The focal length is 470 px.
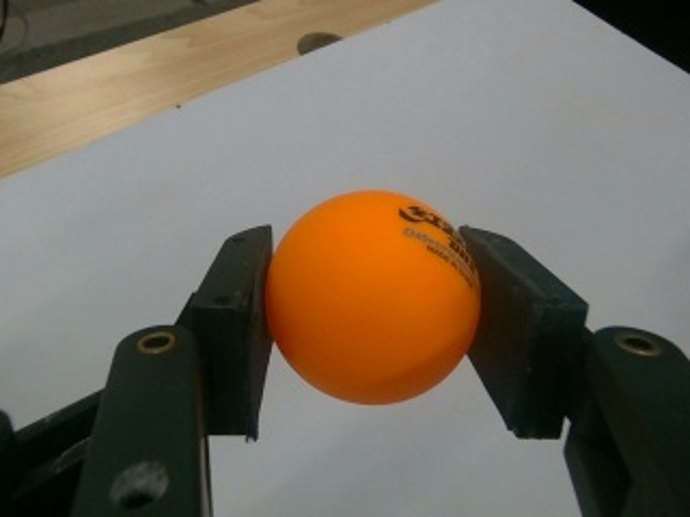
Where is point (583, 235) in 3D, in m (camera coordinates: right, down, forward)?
(0.152, -0.014, 0.307)

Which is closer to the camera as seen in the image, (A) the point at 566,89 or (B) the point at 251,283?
(B) the point at 251,283

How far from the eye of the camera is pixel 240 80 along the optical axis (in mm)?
328

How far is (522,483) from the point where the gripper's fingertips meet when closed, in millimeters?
166

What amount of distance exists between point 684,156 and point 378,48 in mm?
248

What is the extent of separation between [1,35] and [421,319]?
164.7 centimetres

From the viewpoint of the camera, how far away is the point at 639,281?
0.970 ft

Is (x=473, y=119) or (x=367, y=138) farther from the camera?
(x=473, y=119)

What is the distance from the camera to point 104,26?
54.34 inches

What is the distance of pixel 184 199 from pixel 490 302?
0.219 m

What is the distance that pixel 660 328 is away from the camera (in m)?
0.280

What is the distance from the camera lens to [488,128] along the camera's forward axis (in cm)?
34.7

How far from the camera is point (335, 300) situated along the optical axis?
0.268 ft

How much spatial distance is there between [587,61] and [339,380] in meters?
0.435

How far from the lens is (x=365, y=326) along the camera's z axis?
81 mm

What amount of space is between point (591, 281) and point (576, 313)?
242mm

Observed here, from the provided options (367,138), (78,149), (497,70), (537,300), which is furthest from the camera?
(497,70)

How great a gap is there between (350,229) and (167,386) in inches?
1.62

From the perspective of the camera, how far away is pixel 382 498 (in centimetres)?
20.4

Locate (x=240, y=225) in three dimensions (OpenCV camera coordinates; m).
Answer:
(-0.060, -0.019, 0.265)

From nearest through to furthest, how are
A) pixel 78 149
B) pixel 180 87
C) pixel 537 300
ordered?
pixel 537 300 → pixel 78 149 → pixel 180 87

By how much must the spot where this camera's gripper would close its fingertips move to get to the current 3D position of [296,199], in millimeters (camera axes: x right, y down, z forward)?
(-33, -38, 170)

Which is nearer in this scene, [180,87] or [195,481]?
[195,481]

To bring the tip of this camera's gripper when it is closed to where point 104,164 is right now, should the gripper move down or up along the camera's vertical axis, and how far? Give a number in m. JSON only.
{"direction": "up", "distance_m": 0.058}

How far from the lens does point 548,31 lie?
431 millimetres

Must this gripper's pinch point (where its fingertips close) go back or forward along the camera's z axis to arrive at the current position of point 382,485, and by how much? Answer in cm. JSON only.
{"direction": "forward", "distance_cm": 9.5}

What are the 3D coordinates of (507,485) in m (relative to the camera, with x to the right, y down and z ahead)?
(0.074, 0.103, 0.216)
